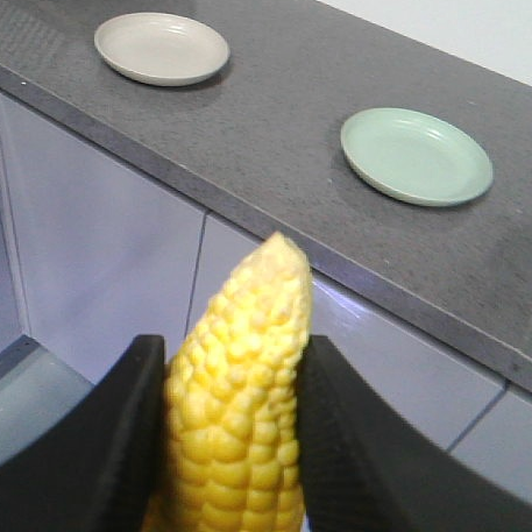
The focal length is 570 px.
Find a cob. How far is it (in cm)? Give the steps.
Location: (229, 459)
Endpoints: (166, 380), (294, 385)
Size in pixels = √((294 - 166)² + (385 - 380)²) = 128 px
Physical size ≈ 2.3 cm
Distance = focal length · physical size / size in pixels = 570 · 2.3 / 128 = 10.2 cm
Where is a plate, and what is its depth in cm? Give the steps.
Location: (155, 48)
Endpoints: (98, 49), (228, 49)
Size in pixels = 228 - 98 = 130 px
Physical size ≈ 19.5 cm
Distance = focal length · physical size / size in pixels = 570 · 19.5 / 130 = 85.5 cm
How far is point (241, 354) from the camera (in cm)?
10.3
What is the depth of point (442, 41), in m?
1.047
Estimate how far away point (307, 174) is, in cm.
73.4
